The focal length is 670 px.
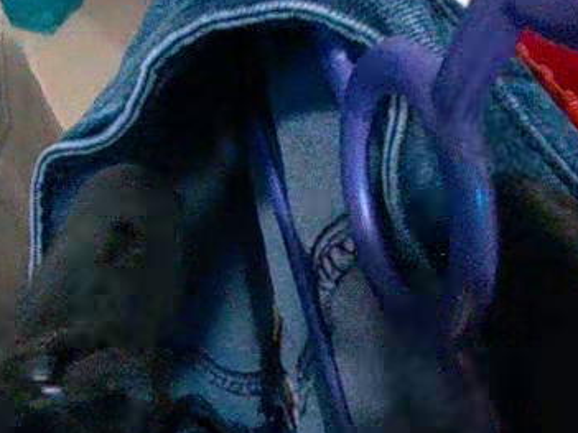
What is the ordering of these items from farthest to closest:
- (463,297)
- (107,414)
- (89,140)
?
1. (89,140)
2. (463,297)
3. (107,414)

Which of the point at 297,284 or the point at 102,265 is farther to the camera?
the point at 297,284

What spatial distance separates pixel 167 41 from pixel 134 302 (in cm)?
5.2

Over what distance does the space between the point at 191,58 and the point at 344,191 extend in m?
0.037

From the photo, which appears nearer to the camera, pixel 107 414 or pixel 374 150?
pixel 107 414

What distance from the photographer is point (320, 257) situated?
0.381ft

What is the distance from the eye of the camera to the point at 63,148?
0.403ft

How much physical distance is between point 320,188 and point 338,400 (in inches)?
1.39

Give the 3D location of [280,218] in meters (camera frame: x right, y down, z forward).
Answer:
(-0.002, 0.000, 0.127)

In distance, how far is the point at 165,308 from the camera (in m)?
0.070

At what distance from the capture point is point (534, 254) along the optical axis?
7.8 cm

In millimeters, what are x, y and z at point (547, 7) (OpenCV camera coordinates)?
(22, -18, 54)

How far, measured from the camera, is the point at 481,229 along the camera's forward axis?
80 mm

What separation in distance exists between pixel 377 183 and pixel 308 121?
0.082 feet

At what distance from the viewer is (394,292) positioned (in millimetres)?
100

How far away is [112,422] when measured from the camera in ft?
0.203

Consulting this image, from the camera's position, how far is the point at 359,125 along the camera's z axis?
3.71 inches
